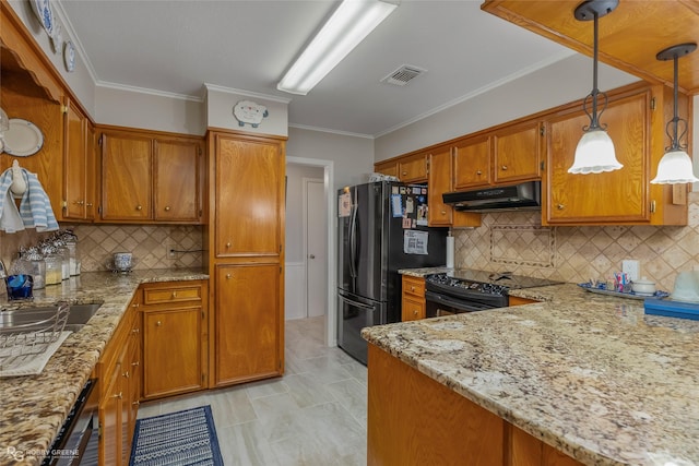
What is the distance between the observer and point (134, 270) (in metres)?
3.06

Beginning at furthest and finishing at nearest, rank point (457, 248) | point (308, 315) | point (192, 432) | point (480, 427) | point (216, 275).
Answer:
point (308, 315)
point (457, 248)
point (216, 275)
point (192, 432)
point (480, 427)

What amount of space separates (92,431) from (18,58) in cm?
152

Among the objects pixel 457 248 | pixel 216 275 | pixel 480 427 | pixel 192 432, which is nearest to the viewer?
pixel 480 427

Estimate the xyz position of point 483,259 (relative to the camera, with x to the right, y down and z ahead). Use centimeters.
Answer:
(124, 24, 326)

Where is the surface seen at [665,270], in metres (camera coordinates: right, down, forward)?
(1.86, 0.22, 2.07)

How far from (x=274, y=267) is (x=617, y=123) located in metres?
2.61

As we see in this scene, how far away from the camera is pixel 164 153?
117 inches

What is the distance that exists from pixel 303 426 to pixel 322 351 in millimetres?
1446

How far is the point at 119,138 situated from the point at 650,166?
3.64 meters

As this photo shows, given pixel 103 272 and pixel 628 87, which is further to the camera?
pixel 103 272

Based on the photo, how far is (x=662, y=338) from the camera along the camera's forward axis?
122 centimetres

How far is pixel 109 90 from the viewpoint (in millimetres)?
2816

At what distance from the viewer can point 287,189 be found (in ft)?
16.6

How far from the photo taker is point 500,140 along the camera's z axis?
2.74m

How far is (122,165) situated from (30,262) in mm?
1060

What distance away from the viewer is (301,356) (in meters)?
3.67

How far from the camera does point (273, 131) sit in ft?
9.96

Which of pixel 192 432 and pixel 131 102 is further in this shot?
pixel 131 102

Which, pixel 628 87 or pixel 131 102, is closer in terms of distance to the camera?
pixel 628 87

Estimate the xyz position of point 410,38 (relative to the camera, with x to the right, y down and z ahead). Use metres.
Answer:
(0.37, -1.18, 2.12)

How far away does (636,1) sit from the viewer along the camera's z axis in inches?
46.6

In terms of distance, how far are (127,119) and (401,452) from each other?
10.2 feet
